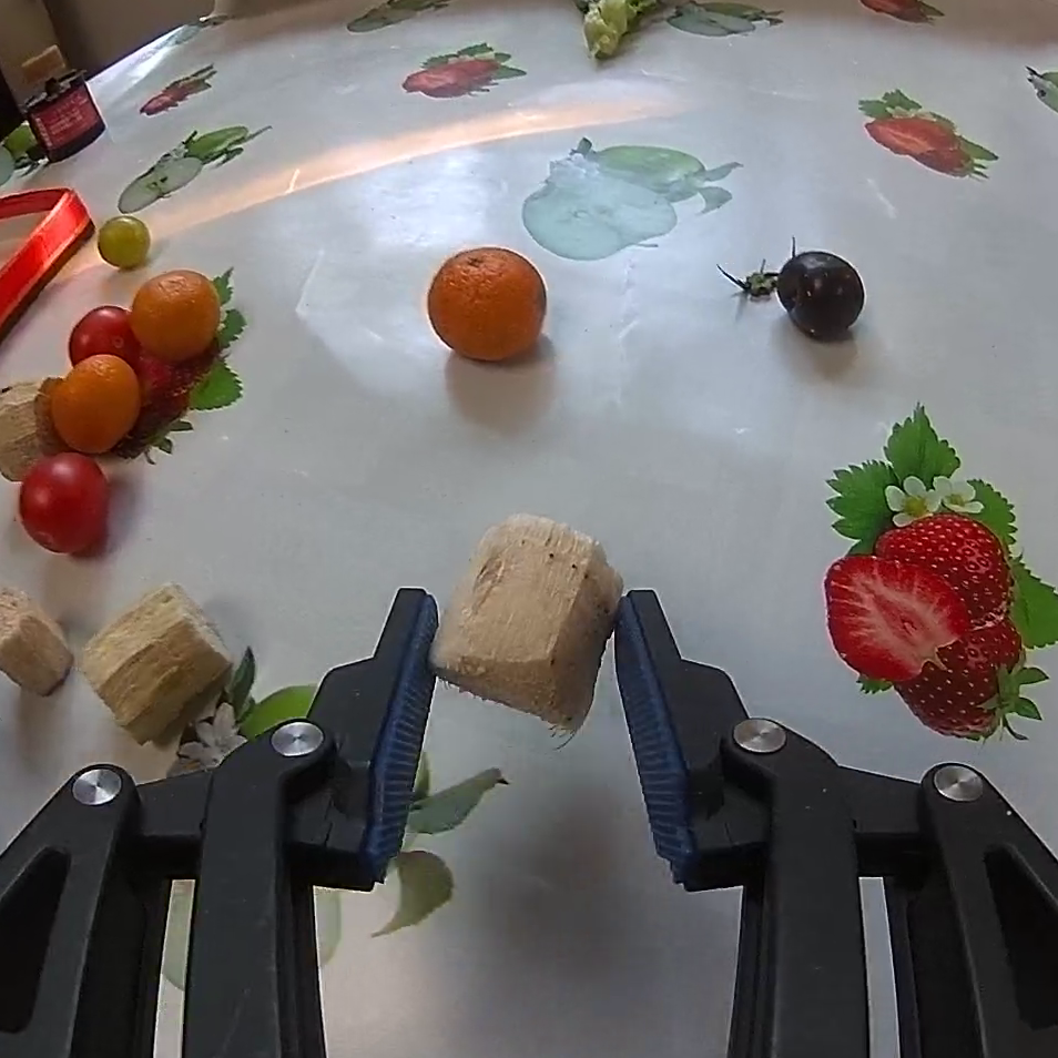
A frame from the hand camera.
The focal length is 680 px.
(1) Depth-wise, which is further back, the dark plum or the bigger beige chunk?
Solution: the dark plum
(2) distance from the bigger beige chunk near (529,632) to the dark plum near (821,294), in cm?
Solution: 14.4 centimeters
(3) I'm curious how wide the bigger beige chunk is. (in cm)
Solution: 2.8 centimeters
